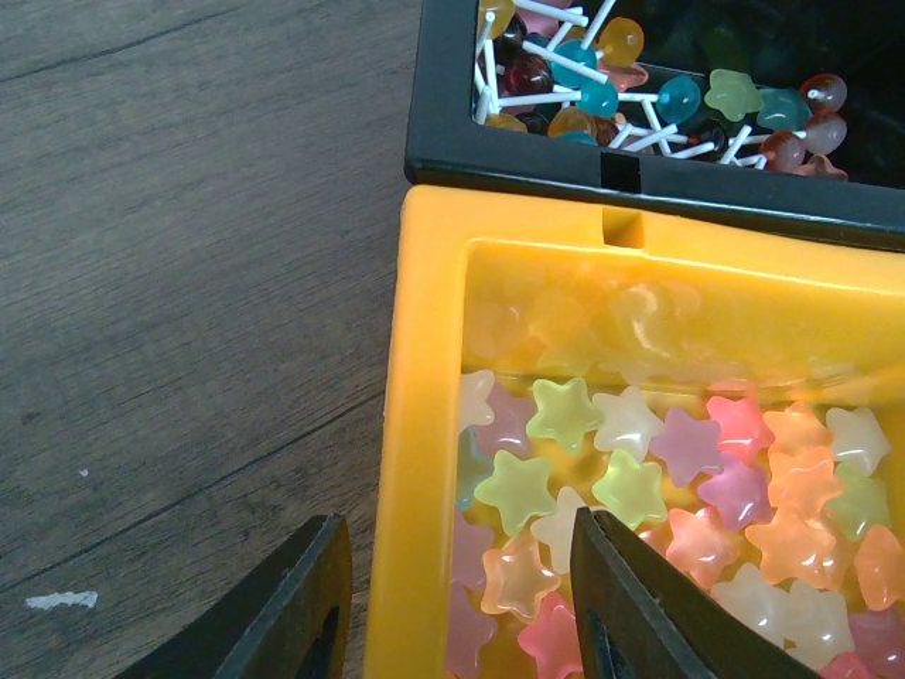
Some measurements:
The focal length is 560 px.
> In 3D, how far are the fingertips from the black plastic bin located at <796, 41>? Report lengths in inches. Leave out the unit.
7.9
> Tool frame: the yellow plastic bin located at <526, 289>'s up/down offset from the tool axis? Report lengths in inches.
1.5 up
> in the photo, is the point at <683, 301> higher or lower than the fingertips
higher
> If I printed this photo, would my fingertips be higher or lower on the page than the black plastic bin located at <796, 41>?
lower
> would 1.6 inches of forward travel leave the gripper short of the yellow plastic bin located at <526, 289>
no
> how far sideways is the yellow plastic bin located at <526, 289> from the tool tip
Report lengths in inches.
0.5 right
